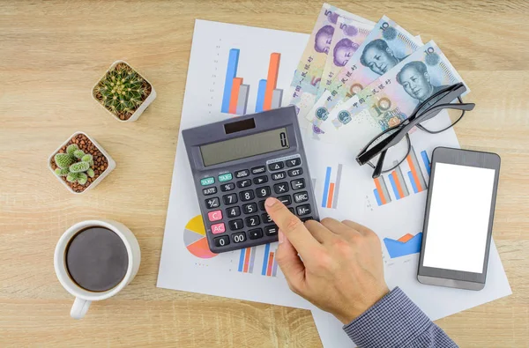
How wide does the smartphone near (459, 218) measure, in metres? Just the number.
0.068
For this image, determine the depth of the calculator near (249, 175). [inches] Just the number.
27.8
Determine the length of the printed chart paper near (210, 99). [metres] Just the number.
0.278
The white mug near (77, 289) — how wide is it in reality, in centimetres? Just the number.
7.8
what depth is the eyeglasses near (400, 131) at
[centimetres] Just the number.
71.5
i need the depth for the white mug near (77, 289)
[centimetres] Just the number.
68.4
